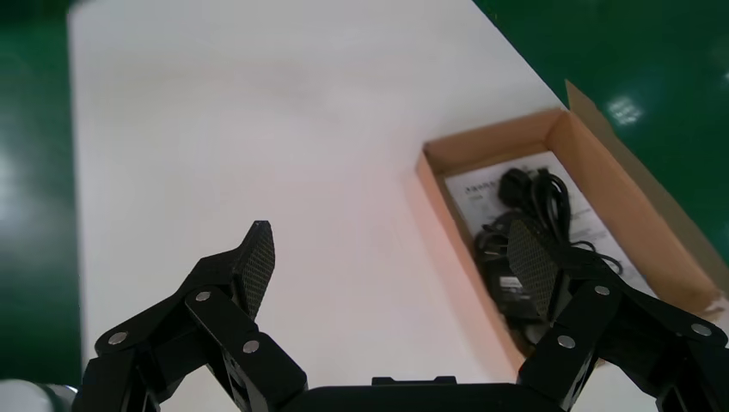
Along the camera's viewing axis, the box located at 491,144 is forty-three centimetres out.
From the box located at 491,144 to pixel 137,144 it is forty-one centimetres.
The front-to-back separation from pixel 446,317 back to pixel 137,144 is seven centimetres.
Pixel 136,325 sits nine centimetres from the camera.
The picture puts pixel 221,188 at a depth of forty-two centimetres.
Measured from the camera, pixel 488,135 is forty-two centimetres away.
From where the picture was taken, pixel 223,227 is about forty centimetres away.
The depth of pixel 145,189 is forty-one centimetres.
